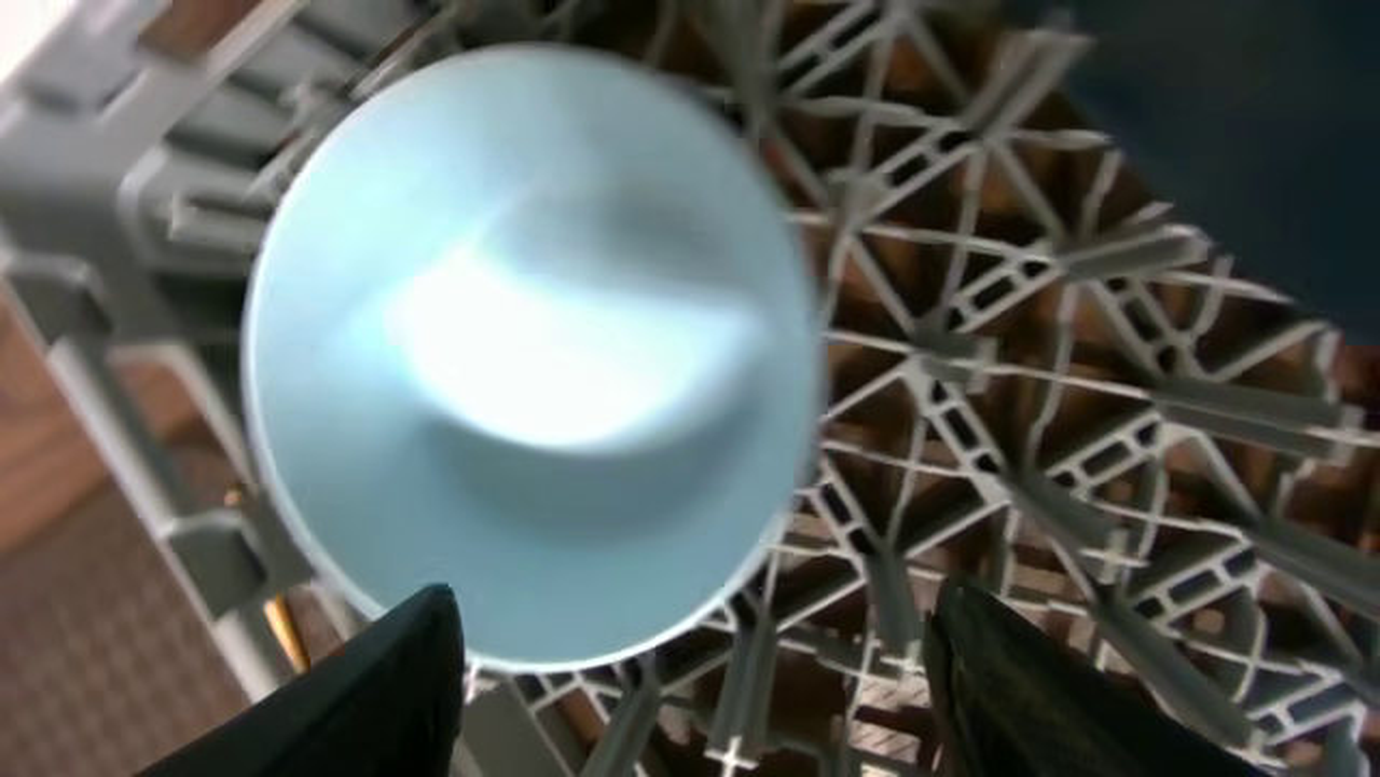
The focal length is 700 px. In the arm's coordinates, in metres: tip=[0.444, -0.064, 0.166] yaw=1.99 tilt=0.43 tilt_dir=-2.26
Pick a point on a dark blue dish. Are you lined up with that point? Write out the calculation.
Dark blue dish: at (1240, 130)
Where the gripper would land: (732, 544)
Gap right in the picture: about 0.096 m
Gap up in the picture: about 0.083 m
Picture right, in the arm's axes = (cos(yaw), sin(yaw)) = (cos(1.99), sin(1.99)) = (-0.407, 0.913)
Picture up, in the arm's axes = (-sin(yaw), cos(yaw)) = (-0.913, -0.407)
Move = gap right * picture right + gap up * picture up = 0.096 * (-0.407, 0.913) + 0.083 * (-0.913, -0.407) = (-0.115, 0.054) m
New position = tip + move = (0.444, -0.064) + (-0.115, 0.054) = (0.329, -0.010) m
Length of the move = sqrt((-0.115)^2 + 0.054^2) = 0.127 m
Lined up (within 0.02 m)? 0.127 >= 0.02, so no
